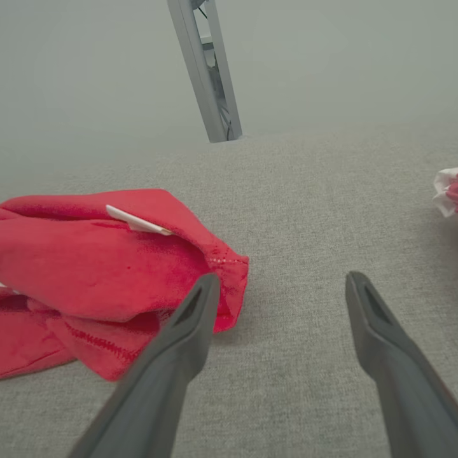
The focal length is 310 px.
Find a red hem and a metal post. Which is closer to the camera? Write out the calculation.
Red hem: at (229, 264), depth ≈ 14.4 cm
Metal post: at (208, 76), depth ≈ 58.9 cm
Depths: 14.4 < 58.9
Closer: red hem
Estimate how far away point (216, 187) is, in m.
0.278
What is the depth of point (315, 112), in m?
0.635
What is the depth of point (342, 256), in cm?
19.7
